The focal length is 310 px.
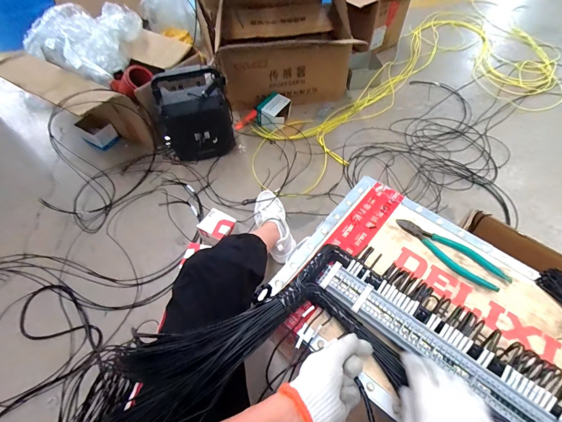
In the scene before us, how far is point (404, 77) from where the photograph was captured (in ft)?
4.96

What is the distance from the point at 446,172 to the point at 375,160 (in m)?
0.26

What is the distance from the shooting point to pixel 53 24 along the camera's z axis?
3.355ft

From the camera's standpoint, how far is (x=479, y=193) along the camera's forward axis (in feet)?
3.58

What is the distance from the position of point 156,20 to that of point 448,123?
4.682 feet

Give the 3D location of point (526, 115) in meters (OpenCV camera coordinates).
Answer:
(1.084, -0.422, 1.351)

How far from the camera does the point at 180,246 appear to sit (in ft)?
3.10

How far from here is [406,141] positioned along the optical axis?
1.24 m

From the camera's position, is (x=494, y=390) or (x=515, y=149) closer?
(x=494, y=390)

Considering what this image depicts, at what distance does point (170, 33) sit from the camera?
1.45 metres

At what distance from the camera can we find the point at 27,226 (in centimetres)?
104.1

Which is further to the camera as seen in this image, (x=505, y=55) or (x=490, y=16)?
(x=490, y=16)

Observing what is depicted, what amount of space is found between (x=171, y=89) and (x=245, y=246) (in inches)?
24.72

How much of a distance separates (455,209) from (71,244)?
126.1 cm

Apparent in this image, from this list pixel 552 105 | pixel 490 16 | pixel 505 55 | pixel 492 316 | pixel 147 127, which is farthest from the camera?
pixel 490 16

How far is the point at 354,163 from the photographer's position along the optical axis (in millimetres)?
1171

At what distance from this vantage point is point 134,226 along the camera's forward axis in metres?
0.98

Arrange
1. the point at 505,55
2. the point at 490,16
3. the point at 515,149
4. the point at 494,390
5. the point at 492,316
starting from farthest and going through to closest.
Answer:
the point at 490,16 → the point at 505,55 → the point at 515,149 → the point at 492,316 → the point at 494,390

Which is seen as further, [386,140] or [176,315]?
[386,140]

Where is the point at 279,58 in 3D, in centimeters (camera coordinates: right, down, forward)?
(-0.5, -58.7, 118.0)

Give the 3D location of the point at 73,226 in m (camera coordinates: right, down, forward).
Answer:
(-0.668, 0.051, 0.984)

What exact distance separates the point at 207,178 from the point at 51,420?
0.77 meters

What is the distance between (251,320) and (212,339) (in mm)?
59
